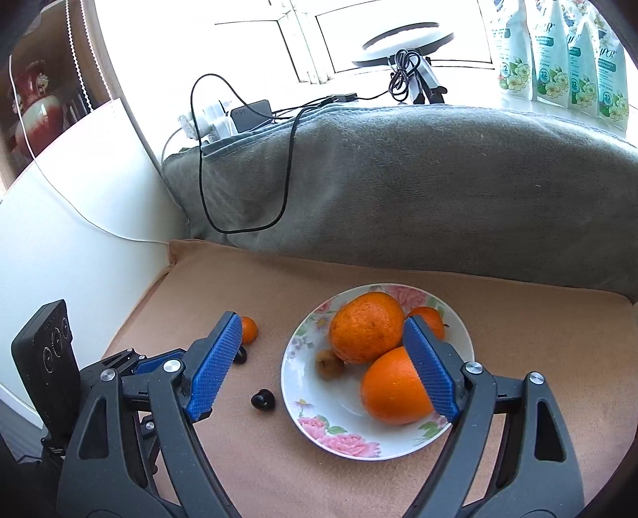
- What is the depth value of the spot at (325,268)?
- 0.329 metres
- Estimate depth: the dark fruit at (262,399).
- 0.210 metres
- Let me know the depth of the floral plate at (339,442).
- 0.156 metres
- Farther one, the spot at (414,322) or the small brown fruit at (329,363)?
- the small brown fruit at (329,363)
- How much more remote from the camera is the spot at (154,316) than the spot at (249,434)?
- 0.179 metres
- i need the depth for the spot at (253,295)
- 0.345 metres
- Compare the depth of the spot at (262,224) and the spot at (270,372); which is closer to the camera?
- the spot at (270,372)
